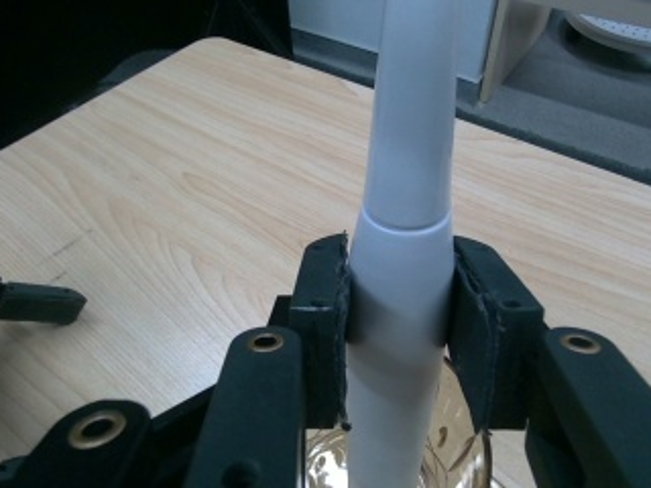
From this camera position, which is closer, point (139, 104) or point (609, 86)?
point (139, 104)

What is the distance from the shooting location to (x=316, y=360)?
76 millimetres

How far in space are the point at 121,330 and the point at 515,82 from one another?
149.6cm

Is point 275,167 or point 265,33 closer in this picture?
point 275,167

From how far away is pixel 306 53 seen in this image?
1618 millimetres

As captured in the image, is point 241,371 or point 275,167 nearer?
point 241,371

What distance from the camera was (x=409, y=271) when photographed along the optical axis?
8.4 cm

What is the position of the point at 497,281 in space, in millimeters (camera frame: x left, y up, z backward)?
(-32, -7, -80)

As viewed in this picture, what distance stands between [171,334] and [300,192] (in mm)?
136

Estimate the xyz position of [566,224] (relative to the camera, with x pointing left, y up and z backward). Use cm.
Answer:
(-16.9, 1.4, -29.7)

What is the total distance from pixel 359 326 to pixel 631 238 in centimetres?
27.8

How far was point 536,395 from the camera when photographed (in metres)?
0.071

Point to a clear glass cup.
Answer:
[460, 458]

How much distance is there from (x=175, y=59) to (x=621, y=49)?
1.510m

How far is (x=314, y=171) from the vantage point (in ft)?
1.154

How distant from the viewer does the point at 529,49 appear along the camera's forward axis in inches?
60.63

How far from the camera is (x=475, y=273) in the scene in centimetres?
8.5

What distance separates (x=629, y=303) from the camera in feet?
0.835
